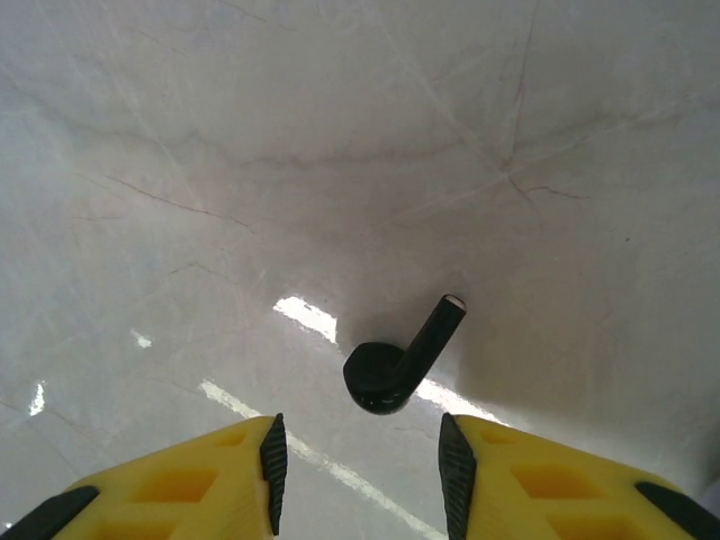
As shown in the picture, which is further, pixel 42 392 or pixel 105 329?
pixel 42 392

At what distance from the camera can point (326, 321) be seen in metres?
0.11

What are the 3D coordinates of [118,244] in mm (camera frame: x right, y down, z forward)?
(-65, -7, 121)

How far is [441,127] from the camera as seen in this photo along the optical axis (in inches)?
3.35

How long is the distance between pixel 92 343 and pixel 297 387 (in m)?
0.07

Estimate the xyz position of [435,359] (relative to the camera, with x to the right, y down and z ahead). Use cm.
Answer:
(1.7, 1.9, 9.4)

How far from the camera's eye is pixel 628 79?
0.240ft

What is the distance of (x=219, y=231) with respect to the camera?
0.11m

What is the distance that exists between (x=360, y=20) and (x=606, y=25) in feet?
0.14

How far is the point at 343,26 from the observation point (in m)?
0.09

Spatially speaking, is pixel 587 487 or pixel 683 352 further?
pixel 683 352

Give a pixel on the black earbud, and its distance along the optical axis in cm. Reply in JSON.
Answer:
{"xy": [398, 363], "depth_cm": 9.7}

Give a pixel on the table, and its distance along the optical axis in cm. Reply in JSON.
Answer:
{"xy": [338, 135], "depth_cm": 9.2}

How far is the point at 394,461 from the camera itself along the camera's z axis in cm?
11.5

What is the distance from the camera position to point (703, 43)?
6.9 cm

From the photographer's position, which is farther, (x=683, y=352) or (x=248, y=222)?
(x=248, y=222)

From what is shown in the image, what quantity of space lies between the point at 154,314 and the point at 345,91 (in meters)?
0.08

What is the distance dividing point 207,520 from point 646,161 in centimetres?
8.8

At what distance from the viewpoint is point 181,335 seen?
12.5 centimetres
